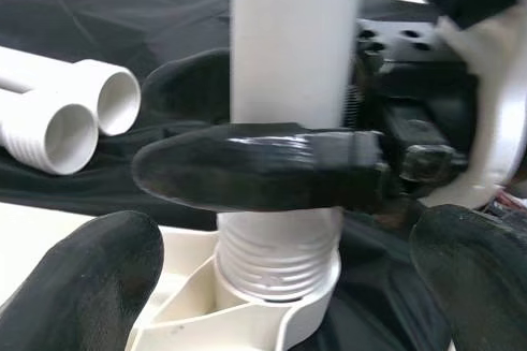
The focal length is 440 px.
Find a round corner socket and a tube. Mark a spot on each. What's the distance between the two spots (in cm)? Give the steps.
Round corner socket: at (49, 134), depth ≈ 24.3 cm
Tube: at (105, 87), depth ≈ 27.6 cm
Gap in the image plane ≈ 4.0 cm
Depth gap = 27.6 − 24.3 = 3.3 cm
Straight-line distance = √(gap in the image plane² + depth gap²) = √(4.0² + 3.3²) = 5.2 cm
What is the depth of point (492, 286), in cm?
7.1
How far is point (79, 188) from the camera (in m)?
0.244
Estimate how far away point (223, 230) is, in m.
0.159
